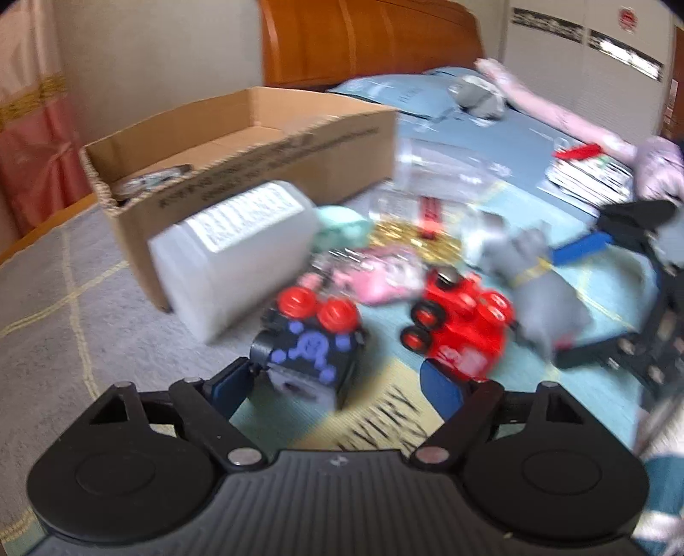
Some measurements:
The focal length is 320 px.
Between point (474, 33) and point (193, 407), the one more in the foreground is point (193, 407).
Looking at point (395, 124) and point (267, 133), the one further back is point (267, 133).
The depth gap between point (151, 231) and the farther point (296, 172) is 63 millimetres.
